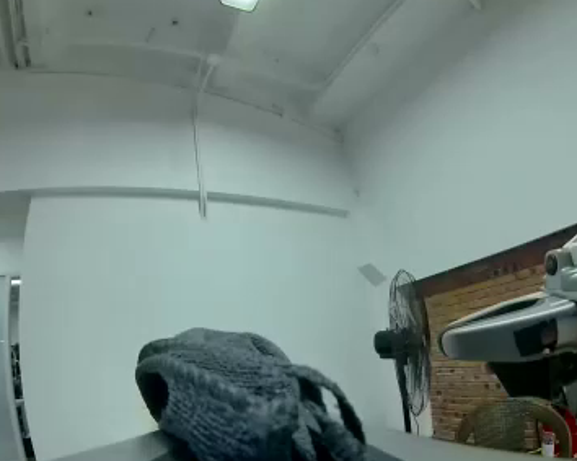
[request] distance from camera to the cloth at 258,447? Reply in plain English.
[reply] I'd estimate 0.05 metres.
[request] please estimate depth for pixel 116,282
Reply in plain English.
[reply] 1.07 metres from the camera.
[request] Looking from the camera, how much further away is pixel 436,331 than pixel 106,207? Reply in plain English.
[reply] It's 0.42 metres deeper.
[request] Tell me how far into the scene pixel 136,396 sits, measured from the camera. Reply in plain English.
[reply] Approximately 0.85 metres.
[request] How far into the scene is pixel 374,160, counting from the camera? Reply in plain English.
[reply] It's 2.30 metres away.
